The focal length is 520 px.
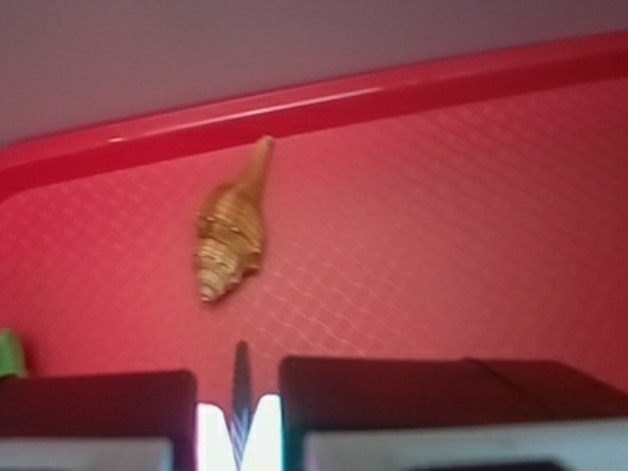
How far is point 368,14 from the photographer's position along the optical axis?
223mm

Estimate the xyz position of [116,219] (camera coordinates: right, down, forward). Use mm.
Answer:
(-95, -8, 242)

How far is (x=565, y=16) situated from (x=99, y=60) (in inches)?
8.55

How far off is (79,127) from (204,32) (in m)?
0.09

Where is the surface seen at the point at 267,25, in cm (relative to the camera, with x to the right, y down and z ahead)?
(-1.8, -8.8, 21.4)

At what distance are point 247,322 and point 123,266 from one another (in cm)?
6.5

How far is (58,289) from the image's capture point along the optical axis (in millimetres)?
231

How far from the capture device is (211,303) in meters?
0.24

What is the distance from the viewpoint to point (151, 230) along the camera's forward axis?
0.24m

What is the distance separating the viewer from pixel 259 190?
24.2cm

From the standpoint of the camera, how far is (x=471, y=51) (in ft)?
0.86

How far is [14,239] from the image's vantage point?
23.5cm

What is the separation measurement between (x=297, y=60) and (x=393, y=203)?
0.08 m

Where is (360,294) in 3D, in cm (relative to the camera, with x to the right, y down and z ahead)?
(2.1, 2.7, 24.5)

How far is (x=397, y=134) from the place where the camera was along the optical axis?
26.4 cm

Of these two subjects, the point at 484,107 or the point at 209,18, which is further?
the point at 484,107

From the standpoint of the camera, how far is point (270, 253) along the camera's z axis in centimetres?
24.5

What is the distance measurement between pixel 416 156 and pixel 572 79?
0.294ft

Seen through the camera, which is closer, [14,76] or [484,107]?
[14,76]

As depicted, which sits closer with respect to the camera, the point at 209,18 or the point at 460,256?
the point at 209,18

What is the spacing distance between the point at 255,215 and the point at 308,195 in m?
0.04
